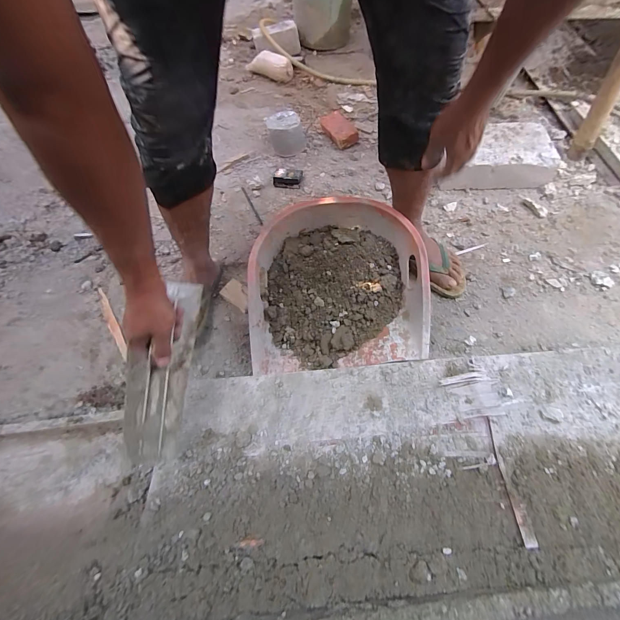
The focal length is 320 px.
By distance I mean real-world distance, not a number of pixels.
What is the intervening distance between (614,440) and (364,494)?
44.6cm

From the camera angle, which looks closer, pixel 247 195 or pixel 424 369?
pixel 424 369

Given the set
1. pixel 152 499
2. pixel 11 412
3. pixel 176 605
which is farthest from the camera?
pixel 11 412

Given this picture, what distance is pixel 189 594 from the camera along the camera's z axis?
52.9 centimetres

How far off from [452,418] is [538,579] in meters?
0.237

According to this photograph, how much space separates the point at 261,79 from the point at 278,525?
160.6 centimetres

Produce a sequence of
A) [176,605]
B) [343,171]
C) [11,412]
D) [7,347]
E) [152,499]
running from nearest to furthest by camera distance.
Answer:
[176,605] < [152,499] < [11,412] < [7,347] < [343,171]

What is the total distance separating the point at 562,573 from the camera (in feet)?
1.511

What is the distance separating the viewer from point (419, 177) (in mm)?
662

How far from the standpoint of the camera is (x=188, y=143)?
0.549 metres

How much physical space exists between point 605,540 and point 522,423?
0.182 meters

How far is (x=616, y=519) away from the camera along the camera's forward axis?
0.479m

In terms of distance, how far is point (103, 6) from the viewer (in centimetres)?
40.8

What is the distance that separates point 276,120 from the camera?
42.75 inches

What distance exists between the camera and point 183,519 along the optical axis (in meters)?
0.578

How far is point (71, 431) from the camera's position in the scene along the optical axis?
2.441ft

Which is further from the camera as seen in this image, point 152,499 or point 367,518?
point 152,499

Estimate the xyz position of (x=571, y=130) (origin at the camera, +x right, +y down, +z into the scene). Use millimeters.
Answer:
(916, -630, 1015)

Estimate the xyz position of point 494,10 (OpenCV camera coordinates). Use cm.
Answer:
(41.3, -66.9, 64.7)

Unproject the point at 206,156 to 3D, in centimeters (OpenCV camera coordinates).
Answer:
(-18.5, -28.1, 59.1)

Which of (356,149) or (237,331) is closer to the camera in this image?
(237,331)

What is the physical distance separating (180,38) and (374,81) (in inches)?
43.50

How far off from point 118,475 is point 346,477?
43.6cm
